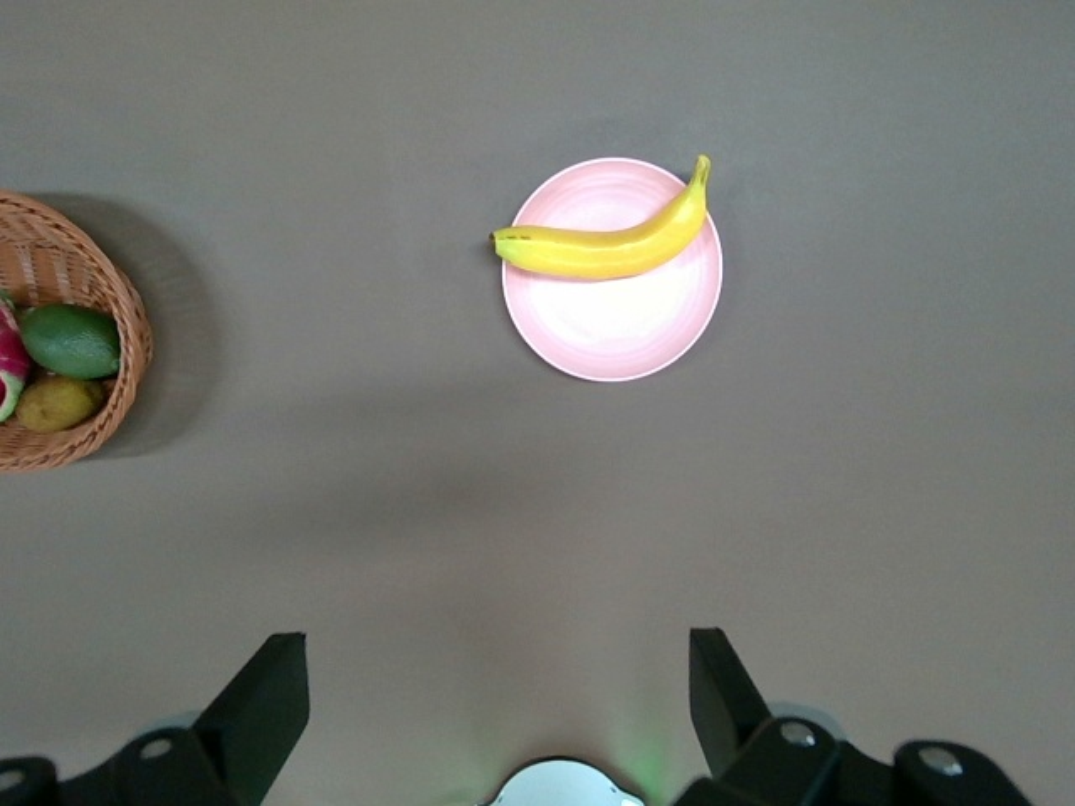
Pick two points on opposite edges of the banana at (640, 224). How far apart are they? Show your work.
Physical span ≈ 16.5 cm
Opposite edges: (522, 268), (705, 201)
Span in the image = sqrt((705 - 522)^2 + (268 - 201)^2) = 195 px
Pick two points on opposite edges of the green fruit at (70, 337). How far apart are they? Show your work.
Physical span ≈ 6.2 cm
Opposite edges: (70, 304), (70, 376)
Span in the image = 376 - 304 = 72 px
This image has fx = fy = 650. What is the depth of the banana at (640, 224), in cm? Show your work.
Distance from the camera = focal length * physical span / span in the image = 650 * 16.5 / 195 = 55.0 cm
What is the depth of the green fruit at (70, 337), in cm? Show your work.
Distance from the camera = focal length * physical span / span in the image = 650 * 6.2 / 72 = 56.0 cm
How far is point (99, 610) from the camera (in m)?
0.69
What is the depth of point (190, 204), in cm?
59.7
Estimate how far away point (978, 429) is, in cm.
63.3
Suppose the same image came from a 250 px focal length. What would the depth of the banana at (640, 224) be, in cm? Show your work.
Distance from the camera = focal length * physical span / span in the image = 250 * 16.5 / 195 = 21.2 cm
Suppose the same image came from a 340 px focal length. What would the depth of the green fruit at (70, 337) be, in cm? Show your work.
Distance from the camera = focal length * physical span / span in the image = 340 * 6.2 / 72 = 29.3 cm
